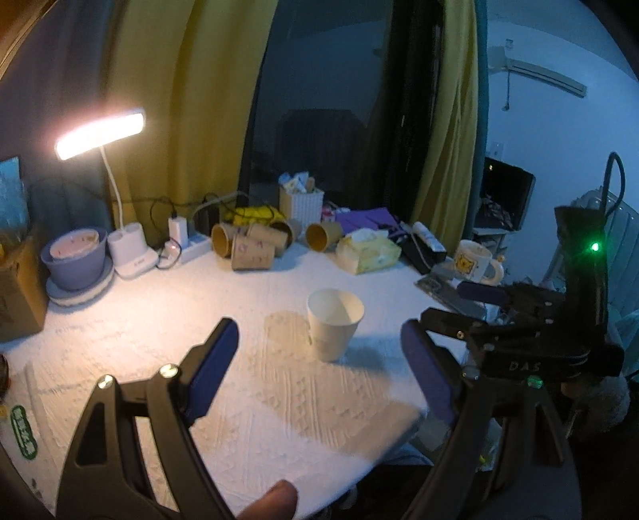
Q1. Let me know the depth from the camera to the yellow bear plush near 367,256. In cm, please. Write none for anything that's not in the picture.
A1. none

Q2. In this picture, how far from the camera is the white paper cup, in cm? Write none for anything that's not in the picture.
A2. It's about 26.6 cm away.

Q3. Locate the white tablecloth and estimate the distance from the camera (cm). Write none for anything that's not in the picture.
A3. 139,332, 28.4 cm

